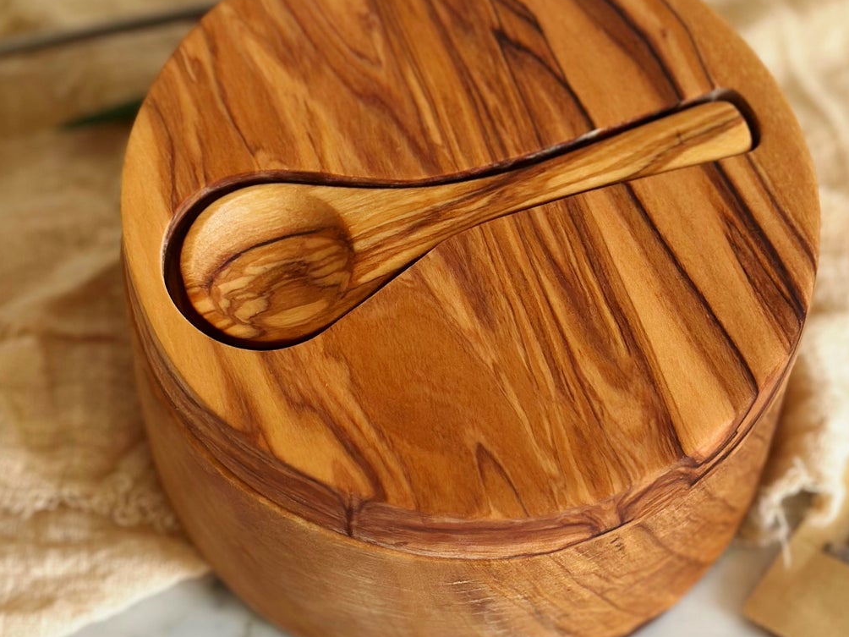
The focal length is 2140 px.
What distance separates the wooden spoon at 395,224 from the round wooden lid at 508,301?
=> 2.1 centimetres
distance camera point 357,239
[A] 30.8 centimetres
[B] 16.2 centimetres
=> A
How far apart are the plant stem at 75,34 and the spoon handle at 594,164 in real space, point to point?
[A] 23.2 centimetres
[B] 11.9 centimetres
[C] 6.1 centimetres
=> B
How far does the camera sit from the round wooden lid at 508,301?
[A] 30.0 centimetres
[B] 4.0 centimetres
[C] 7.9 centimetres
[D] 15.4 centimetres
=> A
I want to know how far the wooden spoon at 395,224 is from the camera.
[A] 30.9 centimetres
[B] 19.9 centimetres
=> A
